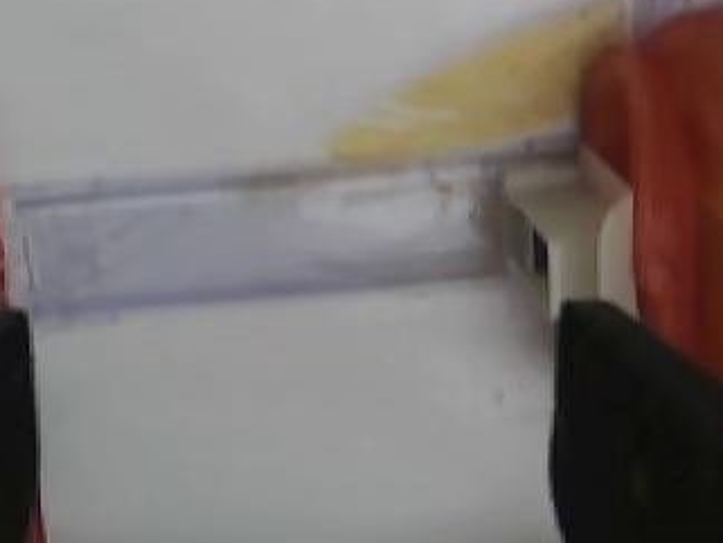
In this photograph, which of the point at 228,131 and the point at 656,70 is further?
the point at 228,131

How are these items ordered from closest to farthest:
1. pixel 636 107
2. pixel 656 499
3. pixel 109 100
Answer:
1. pixel 656 499
2. pixel 636 107
3. pixel 109 100

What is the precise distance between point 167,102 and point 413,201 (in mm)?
65

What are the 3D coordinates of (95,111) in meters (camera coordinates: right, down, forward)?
(-0.063, -0.038, 0.257)

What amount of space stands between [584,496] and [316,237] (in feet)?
0.541

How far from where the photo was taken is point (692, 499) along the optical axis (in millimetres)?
90

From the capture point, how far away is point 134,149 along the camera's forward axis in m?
0.262

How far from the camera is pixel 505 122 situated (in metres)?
0.266

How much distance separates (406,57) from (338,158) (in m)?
0.030

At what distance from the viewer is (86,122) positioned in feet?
0.847

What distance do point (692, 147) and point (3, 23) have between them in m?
0.155

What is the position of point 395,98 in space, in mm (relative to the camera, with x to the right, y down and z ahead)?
(8, -41, 261)

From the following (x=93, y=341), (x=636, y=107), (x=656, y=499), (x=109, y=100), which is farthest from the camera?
(x=93, y=341)

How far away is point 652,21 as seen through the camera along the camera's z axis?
0.850ft

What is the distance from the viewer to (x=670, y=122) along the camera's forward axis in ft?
0.752

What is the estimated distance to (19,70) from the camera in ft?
0.826

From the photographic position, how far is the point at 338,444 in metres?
0.298

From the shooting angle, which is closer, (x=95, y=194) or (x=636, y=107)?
(x=636, y=107)

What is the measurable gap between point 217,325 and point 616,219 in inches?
4.13

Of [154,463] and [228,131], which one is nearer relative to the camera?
[228,131]

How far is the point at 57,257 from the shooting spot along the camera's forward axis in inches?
10.68

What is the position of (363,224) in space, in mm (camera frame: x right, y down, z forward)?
(1, -12, 274)

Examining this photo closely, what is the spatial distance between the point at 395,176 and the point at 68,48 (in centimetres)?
8.4
